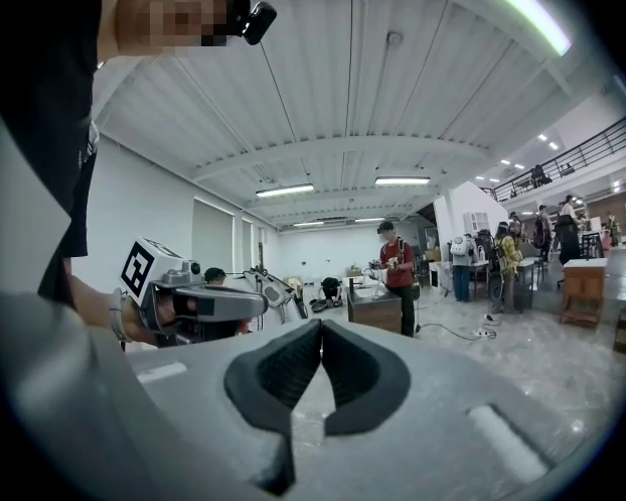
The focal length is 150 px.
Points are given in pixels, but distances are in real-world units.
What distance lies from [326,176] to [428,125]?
2200 mm

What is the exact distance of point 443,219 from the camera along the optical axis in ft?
12.02

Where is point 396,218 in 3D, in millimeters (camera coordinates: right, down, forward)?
(2930, -1123, 4865)

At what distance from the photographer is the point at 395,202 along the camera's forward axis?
4.42 metres

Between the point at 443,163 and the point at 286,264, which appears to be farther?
the point at 286,264

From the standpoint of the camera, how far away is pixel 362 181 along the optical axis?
11.242 feet

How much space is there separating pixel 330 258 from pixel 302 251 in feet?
3.30

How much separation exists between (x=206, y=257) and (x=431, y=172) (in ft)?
18.20

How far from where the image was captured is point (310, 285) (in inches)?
203.53

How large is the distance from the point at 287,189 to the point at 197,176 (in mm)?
1737

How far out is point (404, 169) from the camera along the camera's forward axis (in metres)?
2.78

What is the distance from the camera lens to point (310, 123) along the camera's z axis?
1.67 metres

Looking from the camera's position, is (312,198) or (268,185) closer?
(268,185)

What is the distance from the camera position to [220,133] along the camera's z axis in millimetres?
1604

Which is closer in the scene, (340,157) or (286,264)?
(340,157)

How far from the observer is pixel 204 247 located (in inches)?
119.30

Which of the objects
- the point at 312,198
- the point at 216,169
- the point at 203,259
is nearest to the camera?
the point at 216,169

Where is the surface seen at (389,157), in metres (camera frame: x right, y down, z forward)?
(1.456, -1.747, 2.394)

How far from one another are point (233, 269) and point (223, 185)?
7.419 ft

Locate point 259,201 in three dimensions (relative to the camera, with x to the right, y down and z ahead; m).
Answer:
(-1.568, -1.423, 4.142)

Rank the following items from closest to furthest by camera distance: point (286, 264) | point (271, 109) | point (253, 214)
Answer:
point (271, 109), point (253, 214), point (286, 264)

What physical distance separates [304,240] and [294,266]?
0.98 meters

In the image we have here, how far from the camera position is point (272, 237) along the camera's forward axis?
5200mm
